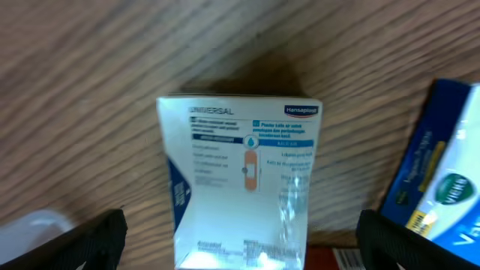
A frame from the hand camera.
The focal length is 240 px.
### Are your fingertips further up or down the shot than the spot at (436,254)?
Up.

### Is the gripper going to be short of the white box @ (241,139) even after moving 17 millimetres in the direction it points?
Yes.

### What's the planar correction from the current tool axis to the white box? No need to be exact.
Right by 2 millimetres / up by 17 millimetres.

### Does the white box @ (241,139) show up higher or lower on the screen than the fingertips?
Higher.

